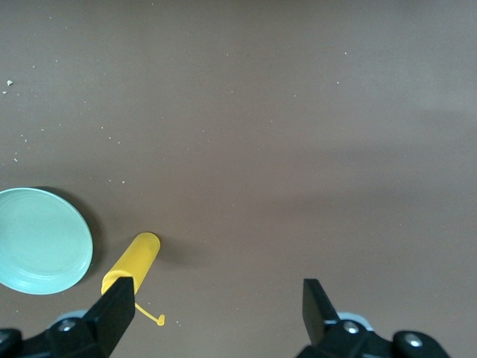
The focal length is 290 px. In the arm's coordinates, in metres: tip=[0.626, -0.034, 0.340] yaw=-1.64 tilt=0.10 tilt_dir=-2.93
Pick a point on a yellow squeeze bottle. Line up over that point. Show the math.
Yellow squeeze bottle: at (135, 262)
Going straight down, the gripper lands at: (226, 174)
Offset right in the image ≈ -0.135 m
Offset up in the image ≈ -0.111 m
Image right, in the arm's axes = (cos(yaw), sin(yaw)) = (cos(-1.64), sin(-1.64)) = (-0.069, -0.998)
Image up, in the arm's axes = (-sin(yaw), cos(yaw)) = (0.998, -0.069)
Move = offset right · image right + offset up · image up = -0.135 · (-0.069, -0.998) + (-0.111) · (0.998, -0.069) = (-0.101, 0.142) m
Target = tip + move = (0.626, -0.034) + (-0.101, 0.142) = (0.525, 0.108) m
Length of the move = √((-0.101)² + 0.142²) = 0.174 m
Lined up to begin with (within 0.02 m)? 0.174 ≥ 0.02, so no
